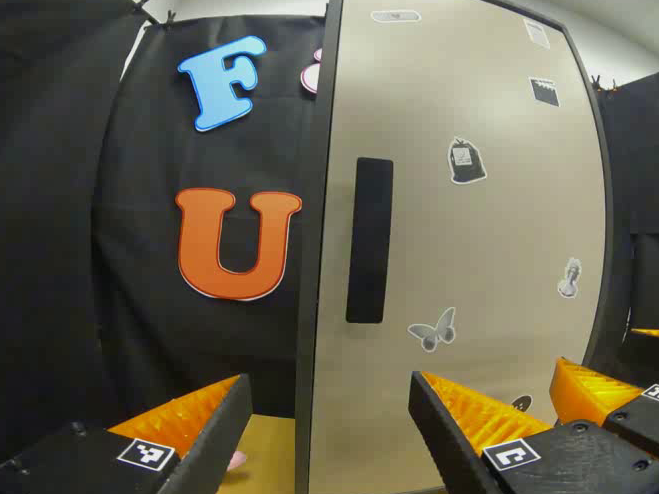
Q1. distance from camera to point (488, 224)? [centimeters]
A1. 25.4

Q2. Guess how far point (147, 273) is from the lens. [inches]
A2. 26.5

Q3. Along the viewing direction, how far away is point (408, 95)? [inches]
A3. 9.8

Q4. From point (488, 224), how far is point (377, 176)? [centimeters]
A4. 11.5

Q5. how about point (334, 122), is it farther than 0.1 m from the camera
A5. Yes

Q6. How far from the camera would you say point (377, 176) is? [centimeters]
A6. 22.2

